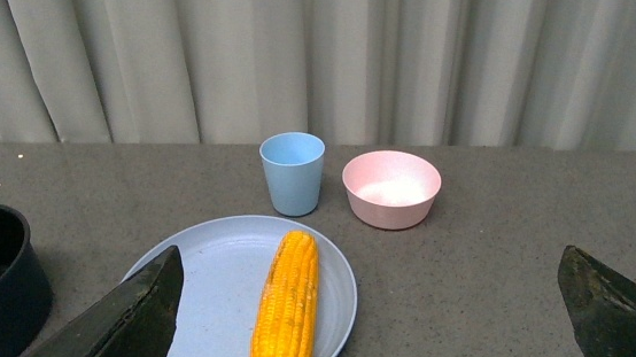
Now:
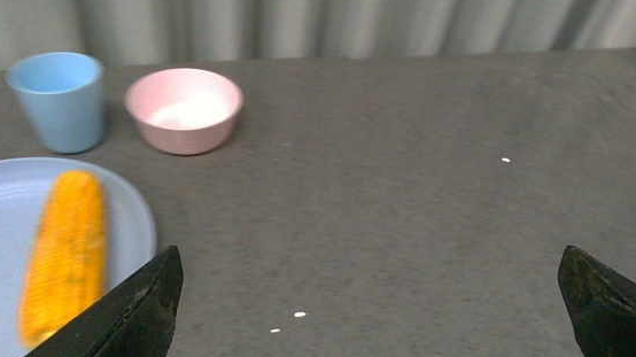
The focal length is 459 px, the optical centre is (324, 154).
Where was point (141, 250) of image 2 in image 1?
[344, 309]
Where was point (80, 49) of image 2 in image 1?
[307, 131]
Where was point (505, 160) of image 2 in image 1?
out of view
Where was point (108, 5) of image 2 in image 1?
[331, 94]
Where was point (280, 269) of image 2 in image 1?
[472, 355]
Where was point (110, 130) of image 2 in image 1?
[323, 200]
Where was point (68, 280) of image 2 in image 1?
[289, 323]
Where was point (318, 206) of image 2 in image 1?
[514, 297]
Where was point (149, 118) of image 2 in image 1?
[358, 193]
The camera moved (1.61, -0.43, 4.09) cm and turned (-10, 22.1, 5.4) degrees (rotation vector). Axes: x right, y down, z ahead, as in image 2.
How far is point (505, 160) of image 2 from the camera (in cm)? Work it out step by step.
In image 1: out of view, so can't triangulate
Depth ≈ 56.8 cm
